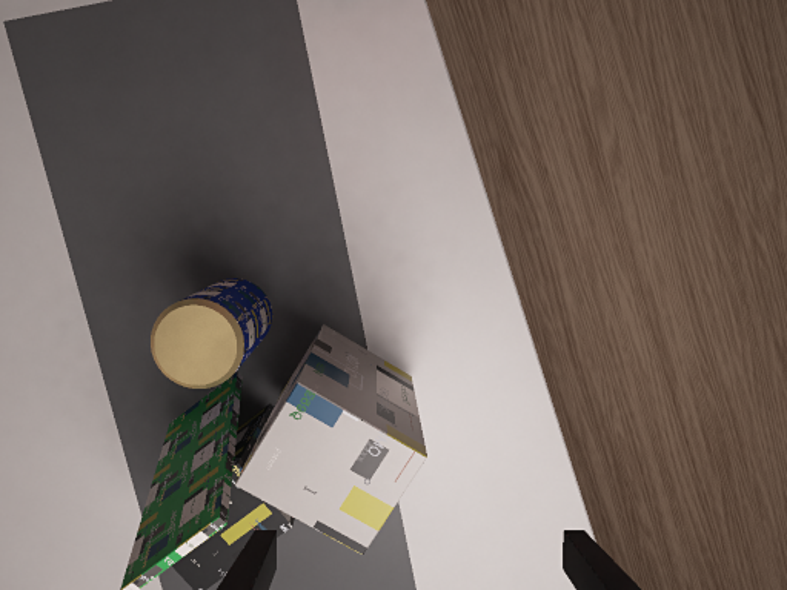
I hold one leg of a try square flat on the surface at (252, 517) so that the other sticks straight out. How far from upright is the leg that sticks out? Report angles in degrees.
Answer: 0
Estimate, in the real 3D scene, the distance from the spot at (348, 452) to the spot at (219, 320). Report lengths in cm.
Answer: 13
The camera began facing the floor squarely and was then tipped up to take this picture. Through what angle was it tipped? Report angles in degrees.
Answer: 9
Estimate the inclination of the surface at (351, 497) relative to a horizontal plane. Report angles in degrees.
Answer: 0
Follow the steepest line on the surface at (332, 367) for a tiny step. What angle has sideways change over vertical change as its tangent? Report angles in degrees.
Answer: 0
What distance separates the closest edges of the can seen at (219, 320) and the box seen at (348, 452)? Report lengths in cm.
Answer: 4
